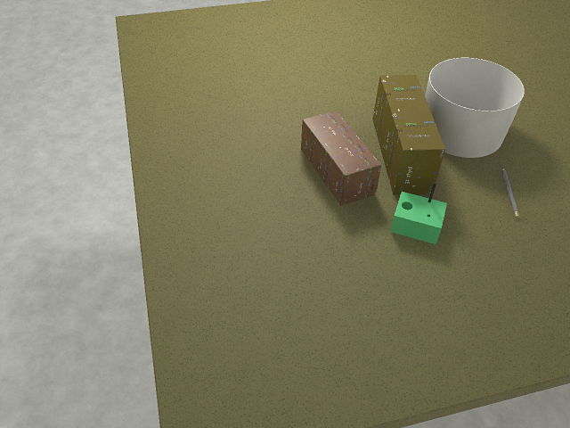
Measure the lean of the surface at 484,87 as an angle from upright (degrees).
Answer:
2 degrees
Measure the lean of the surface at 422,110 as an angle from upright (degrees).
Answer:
90 degrees
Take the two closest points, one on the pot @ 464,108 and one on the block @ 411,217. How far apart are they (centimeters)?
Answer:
17 cm
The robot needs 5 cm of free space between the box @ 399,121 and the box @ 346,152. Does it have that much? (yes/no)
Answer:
No
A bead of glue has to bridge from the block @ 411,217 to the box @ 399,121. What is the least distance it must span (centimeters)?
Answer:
3 cm
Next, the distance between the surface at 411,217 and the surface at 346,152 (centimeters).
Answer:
16 cm
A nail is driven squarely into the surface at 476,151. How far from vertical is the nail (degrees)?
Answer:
87 degrees
